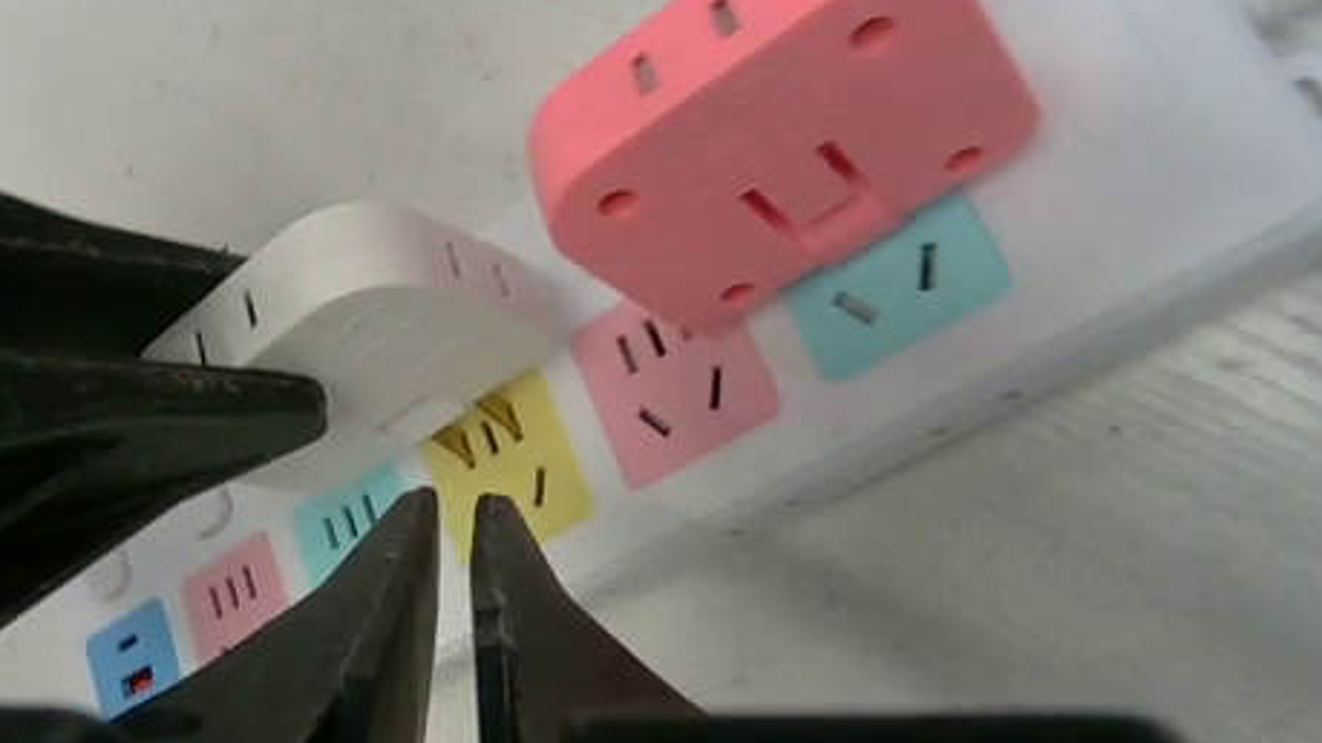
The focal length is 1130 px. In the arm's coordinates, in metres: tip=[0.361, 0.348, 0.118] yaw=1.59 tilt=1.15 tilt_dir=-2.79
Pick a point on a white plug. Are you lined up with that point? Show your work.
White plug: at (370, 300)
Going straight down, the gripper lands at: (693, 536)
Error right in the image ~ -0.024 m
Error up in the image ~ 0.035 m
Image right, in the arm's axes = (cos(yaw), sin(yaw)) = (cos(1.59), sin(1.59)) = (-0.019, 1.000)
Image up, in the arm's axes = (-sin(yaw), cos(yaw)) = (-1.000, -0.019)
Move = error right * image right + error up * image up = -0.024 * (-0.019, 1.000) + 0.035 * (-1.000, -0.019) = (-0.035, -0.025) m
Target = tip + move = (0.361, 0.348) + (-0.035, -0.025) = (0.326, 0.323) m
Distance to move = sqrt((-0.035)**2 + (-0.025)**2) = 0.043 m
Lined up (within 0.02 m)? 0.043 >= 0.02, so no
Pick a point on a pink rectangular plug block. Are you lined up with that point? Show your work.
Pink rectangular plug block: at (830, 79)
Going straight down, the gripper lands at: (693, 536)
Error right in the image ~ 0.045 m
Error up in the image ~ 0.058 m
Image right, in the arm's axes = (cos(yaw), sin(yaw)) = (cos(1.59), sin(1.59)) = (-0.019, 1.000)
Image up, in the arm's axes = (-sin(yaw), cos(yaw)) = (-1.000, -0.019)
Move = error right * image right + error up * image up = 0.045 * (-0.019, 1.000) + 0.058 * (-1.000, -0.019) = (-0.059, 0.044) m
Target = tip + move = (0.361, 0.348) + (-0.059, 0.044) = (0.302, 0.392) m
Distance to move = sqrt((-0.059)**2 + 0.044**2) = 0.074 m
Lined up (within 0.02 m)? 0.074 >= 0.02, so no
